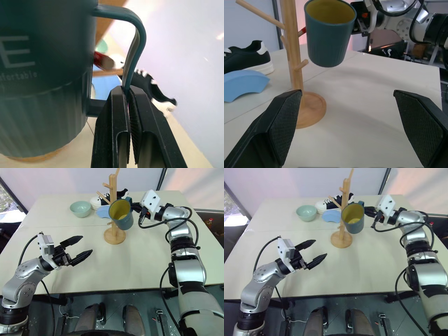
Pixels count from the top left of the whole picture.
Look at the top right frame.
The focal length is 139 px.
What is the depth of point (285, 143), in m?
0.07
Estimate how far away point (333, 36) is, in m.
0.21
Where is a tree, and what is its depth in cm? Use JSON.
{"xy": [290, 42], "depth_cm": 23.7}
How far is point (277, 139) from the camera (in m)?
0.06
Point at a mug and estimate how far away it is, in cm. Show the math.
Pixel: (329, 33)
Opposite edges: (306, 33), (351, 33)
Span in the image = 351 - 306 = 45 px
Physical span ≈ 7.2 cm
Depth = focal length · physical span / span in the image = 139 · 7.2 / 45 = 22.2 cm
